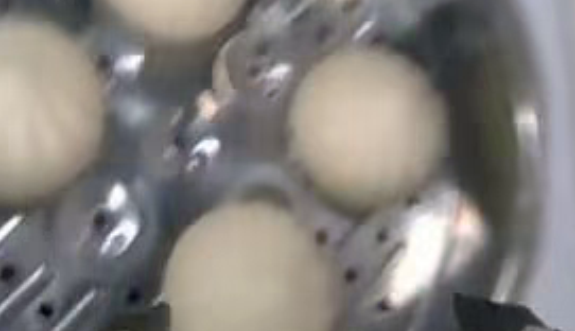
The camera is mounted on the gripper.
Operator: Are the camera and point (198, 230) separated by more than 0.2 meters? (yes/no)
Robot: Yes.
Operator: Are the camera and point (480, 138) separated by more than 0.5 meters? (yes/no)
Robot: No.
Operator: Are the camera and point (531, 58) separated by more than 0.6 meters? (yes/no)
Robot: No.
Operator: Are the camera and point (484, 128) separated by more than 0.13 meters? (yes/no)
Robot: Yes.
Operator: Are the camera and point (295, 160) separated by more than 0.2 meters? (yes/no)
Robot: Yes.
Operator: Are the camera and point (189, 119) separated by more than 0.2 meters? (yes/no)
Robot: Yes.
